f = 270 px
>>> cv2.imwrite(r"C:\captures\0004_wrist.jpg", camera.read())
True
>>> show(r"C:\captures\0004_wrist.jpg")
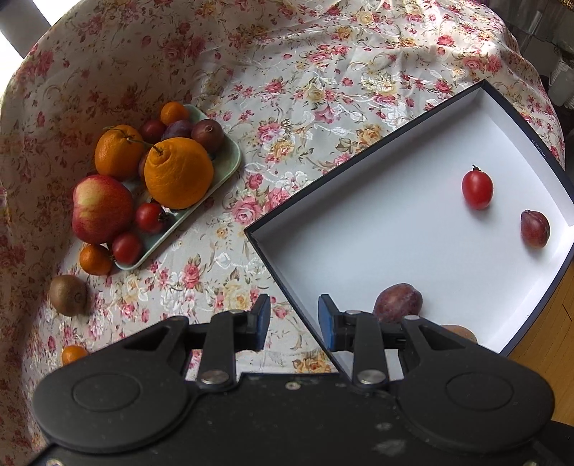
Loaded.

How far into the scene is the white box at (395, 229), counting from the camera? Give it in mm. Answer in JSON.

{"result_mm": 227}

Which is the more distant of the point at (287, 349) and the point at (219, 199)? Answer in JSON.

{"result": "point at (219, 199)"}

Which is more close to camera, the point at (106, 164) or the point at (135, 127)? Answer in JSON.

{"result": "point at (106, 164)"}

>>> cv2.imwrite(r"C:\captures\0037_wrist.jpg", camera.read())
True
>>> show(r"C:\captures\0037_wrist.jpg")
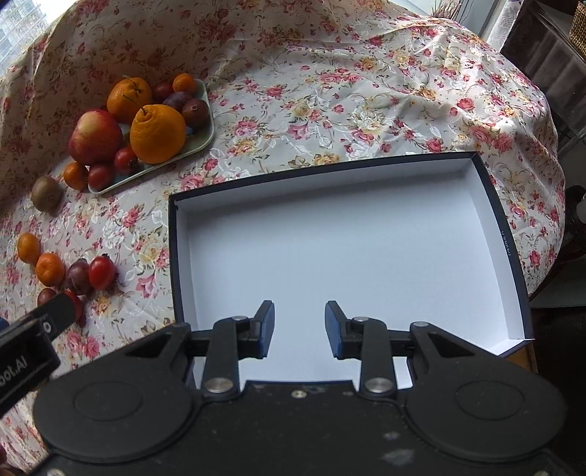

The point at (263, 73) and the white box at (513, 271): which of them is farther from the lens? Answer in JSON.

{"result": "point at (263, 73)"}

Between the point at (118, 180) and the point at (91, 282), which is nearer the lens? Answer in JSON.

{"result": "point at (91, 282)"}

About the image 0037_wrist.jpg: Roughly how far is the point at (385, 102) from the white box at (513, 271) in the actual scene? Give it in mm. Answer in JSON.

{"result_mm": 251}

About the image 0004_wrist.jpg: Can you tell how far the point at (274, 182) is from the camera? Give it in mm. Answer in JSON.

{"result_mm": 258}

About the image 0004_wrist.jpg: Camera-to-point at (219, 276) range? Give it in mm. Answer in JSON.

{"result_mm": 239}

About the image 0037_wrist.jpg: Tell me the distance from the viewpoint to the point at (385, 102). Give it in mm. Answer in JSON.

{"result_mm": 303}

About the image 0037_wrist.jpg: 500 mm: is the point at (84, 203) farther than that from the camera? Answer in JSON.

{"result": false}

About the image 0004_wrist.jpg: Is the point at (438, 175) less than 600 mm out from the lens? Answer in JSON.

{"result": true}

